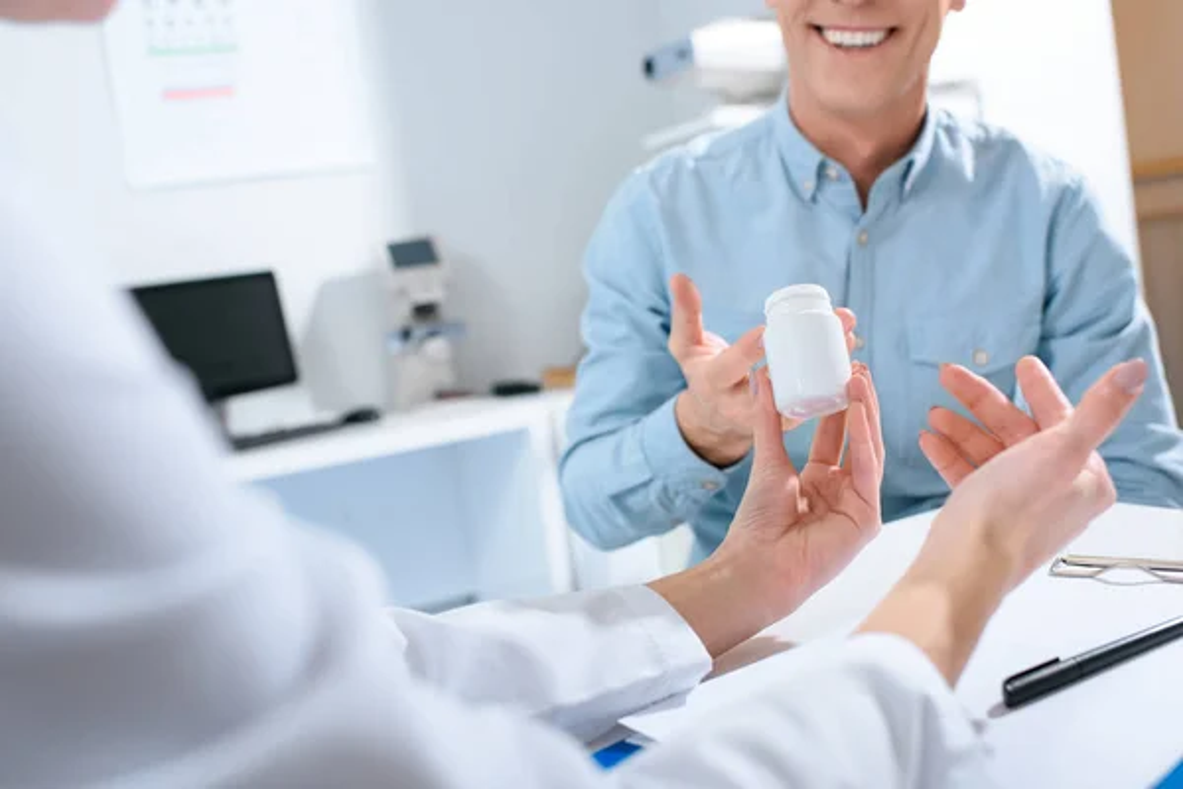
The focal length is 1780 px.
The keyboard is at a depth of 4.2 m.
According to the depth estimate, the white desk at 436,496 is 4.9 m from the camera.
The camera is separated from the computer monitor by 4.4 m.
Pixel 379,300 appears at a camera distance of 4.8 m.
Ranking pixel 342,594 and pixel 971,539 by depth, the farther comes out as pixel 971,539.
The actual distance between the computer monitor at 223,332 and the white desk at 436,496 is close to 0.8 m.
